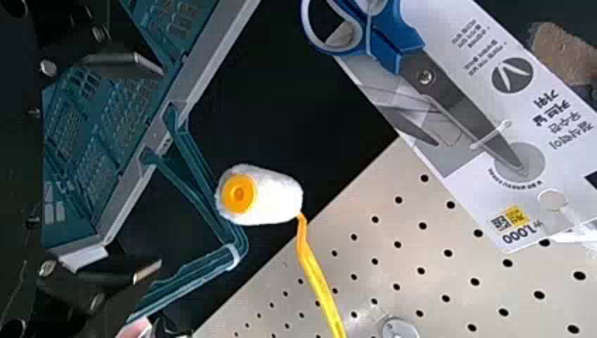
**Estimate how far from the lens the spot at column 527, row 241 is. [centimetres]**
16.7 centimetres

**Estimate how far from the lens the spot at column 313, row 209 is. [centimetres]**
33.8 centimetres

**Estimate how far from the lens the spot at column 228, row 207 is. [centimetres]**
20.4 centimetres

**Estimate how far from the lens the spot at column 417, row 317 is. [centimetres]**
28.6 centimetres

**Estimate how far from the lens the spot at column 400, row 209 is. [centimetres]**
28.1 centimetres

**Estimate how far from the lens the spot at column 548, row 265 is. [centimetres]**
22.8 centimetres

